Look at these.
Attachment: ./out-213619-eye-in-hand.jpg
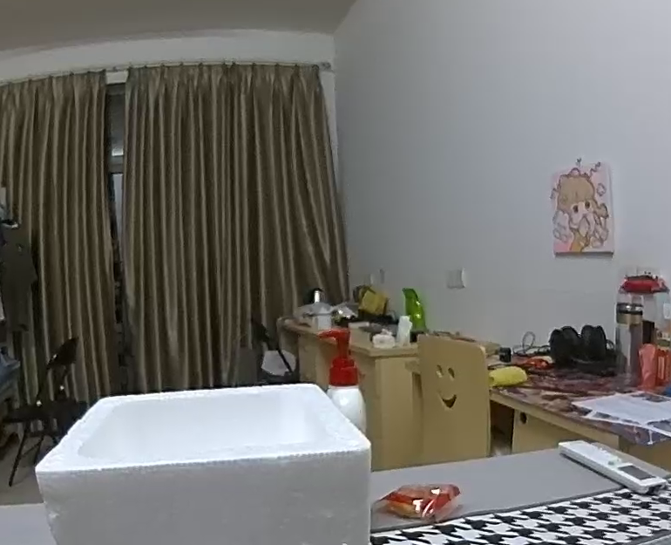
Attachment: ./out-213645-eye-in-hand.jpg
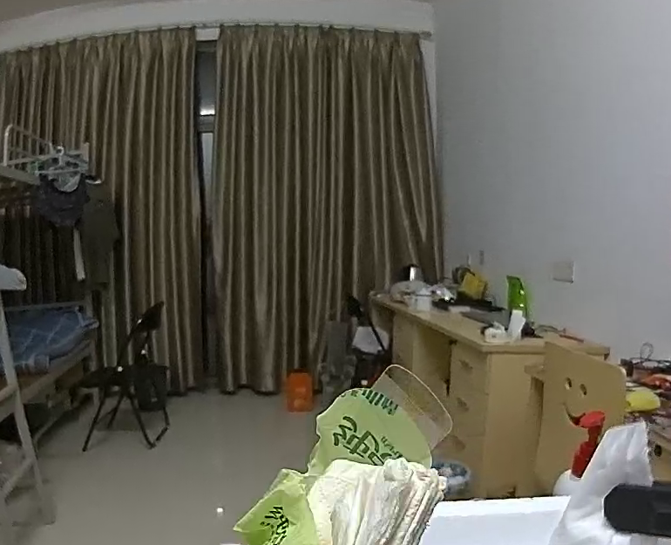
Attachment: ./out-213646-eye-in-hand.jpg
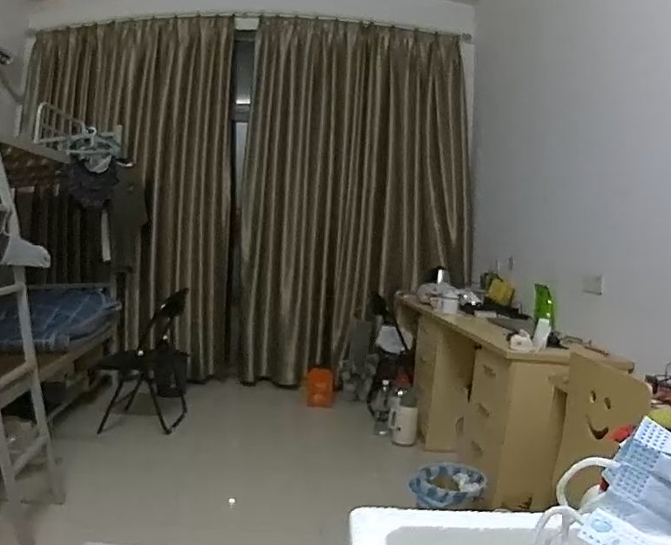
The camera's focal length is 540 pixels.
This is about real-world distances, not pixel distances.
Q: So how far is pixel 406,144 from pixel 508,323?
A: roughly 178 cm
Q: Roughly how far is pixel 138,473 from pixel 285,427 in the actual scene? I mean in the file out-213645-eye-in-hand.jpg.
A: Just about 96 cm.
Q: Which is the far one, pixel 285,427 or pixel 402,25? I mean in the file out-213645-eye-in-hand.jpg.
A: Pixel 402,25, by depth.
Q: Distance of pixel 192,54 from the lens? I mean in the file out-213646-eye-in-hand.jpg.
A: I'd estimate 361 cm.
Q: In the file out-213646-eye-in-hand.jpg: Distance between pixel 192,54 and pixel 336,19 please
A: 105 cm
